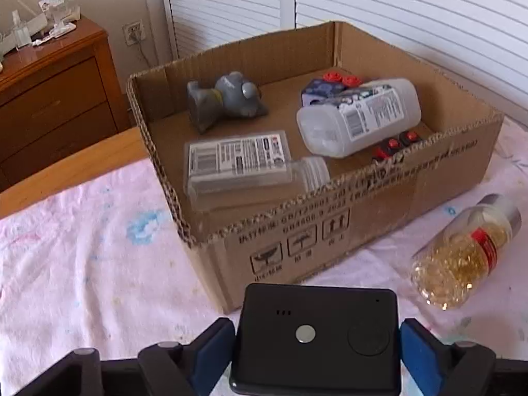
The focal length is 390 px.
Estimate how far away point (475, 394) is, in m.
0.07
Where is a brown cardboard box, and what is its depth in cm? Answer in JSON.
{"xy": [286, 240], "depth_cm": 22.0}
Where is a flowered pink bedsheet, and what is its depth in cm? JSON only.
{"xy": [88, 268], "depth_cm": 26.3}
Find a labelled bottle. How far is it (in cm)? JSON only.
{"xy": [355, 119], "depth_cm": 27.2}
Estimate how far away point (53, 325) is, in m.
0.23
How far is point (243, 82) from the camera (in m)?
0.34
